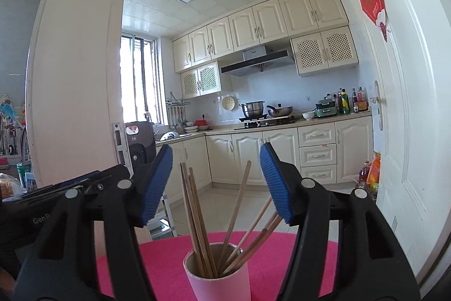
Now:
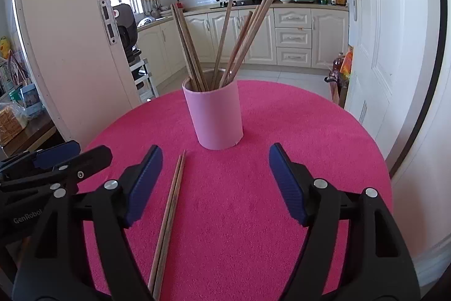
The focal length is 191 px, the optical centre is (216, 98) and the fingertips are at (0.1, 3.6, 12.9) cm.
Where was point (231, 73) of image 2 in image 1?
[242, 251]
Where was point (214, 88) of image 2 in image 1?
[221, 268]
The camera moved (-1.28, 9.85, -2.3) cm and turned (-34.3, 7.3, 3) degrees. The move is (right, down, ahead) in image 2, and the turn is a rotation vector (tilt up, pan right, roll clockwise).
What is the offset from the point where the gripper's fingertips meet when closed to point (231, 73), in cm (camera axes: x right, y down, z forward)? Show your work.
Match in image 1: (242, 251)
Lens distortion: too large to triangulate
Depth ≈ 25.5 cm
Right of the camera = (x - centre x) · depth / focal length = (231 - 216) · 25.5 / 191 = 2.0 cm
Down from the camera = (y - centre y) · depth / focal length = (73 - 98) · 25.5 / 191 = -3.3 cm
Offset = (right, down, depth) - fingertips = (2.0, -3.3, 25.5) - (0.1, 3.6, 12.9) = (1.9, -6.9, 12.6) cm
If I closed now, would that point be between the fingertips? no
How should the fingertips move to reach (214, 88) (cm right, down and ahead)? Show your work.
Match in image 1: (221, 268)
Lens distortion: too large to triangulate
Depth ≈ 30.7 cm
Right of the camera ≈ -0.2 cm
Down from the camera ≈ -1.5 cm
Offset = (right, down, depth) - fingertips = (-0.2, -1.5, 30.7) - (0.1, 3.6, 12.9) = (-0.3, -5.1, 17.8) cm
If I closed now, would that point be between the fingertips? no
